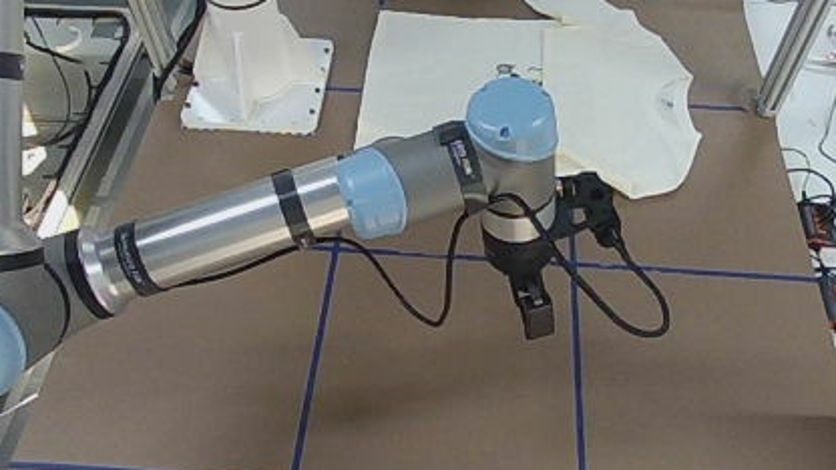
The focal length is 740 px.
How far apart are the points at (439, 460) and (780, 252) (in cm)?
68.2
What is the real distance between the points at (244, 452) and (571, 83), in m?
0.947
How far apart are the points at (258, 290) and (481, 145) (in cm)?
68.3
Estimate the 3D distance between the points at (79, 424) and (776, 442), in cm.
99.7
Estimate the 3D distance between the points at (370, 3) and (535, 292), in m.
1.099
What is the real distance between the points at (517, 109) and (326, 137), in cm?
85.0
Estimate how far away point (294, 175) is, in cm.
74.5
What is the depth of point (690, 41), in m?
1.578
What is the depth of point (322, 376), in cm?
111.6
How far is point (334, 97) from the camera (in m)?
1.465
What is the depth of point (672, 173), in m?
1.343
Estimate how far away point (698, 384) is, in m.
1.113
